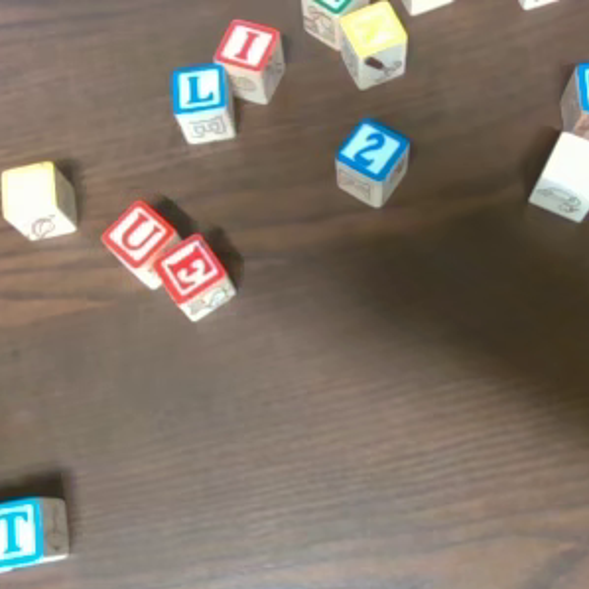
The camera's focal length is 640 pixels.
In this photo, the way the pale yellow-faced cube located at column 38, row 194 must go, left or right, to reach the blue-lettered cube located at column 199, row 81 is right.
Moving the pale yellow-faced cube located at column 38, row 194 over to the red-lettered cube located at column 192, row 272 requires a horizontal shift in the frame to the right.
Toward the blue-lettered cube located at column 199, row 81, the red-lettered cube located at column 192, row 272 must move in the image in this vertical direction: up.
